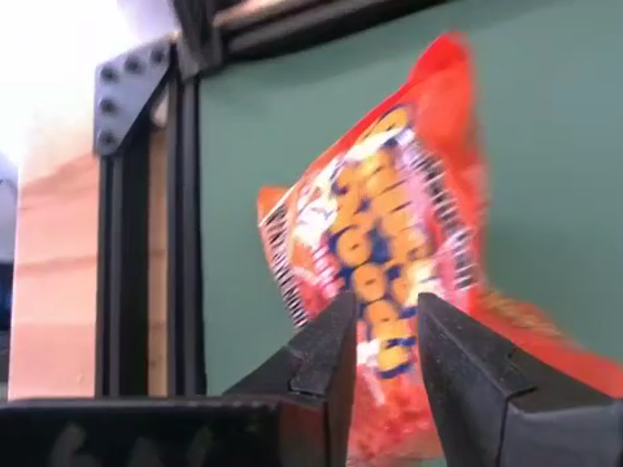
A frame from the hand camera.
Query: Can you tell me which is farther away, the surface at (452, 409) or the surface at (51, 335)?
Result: The surface at (51, 335).
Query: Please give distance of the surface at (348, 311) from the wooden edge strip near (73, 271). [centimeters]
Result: About 27.1 centimeters.
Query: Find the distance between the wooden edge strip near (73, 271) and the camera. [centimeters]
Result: About 30.1 centimeters.
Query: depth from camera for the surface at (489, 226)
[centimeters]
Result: About 18.4 centimeters.
